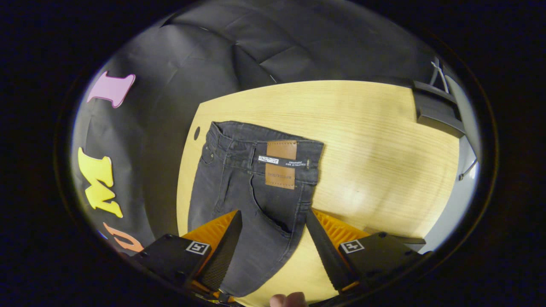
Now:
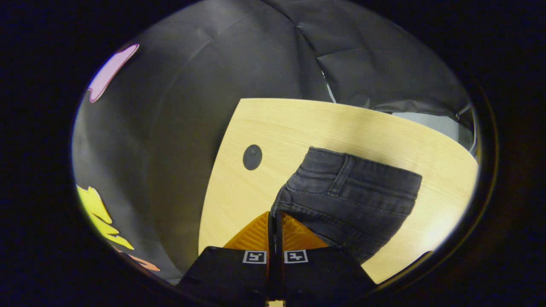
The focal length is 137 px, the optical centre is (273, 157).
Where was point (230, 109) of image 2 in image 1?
[194, 110]
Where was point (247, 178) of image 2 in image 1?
[194, 145]
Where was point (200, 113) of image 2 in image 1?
[175, 113]
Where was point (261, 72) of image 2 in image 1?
[210, 84]
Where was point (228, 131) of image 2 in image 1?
[192, 123]
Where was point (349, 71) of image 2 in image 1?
[287, 70]
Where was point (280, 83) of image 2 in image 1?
[224, 90]
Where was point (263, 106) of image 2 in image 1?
[206, 105]
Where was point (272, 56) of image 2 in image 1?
[216, 73]
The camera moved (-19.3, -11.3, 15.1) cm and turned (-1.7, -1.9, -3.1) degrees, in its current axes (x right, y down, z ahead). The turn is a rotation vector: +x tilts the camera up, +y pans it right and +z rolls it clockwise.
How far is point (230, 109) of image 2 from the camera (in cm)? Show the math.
Same point in image 1: (194, 110)
Lens distortion: too large to triangulate
Depth by eye: about 32.4 cm
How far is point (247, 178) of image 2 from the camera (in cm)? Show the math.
Same point in image 1: (194, 145)
Lens distortion: too large to triangulate
Depth by eye: about 25.9 cm
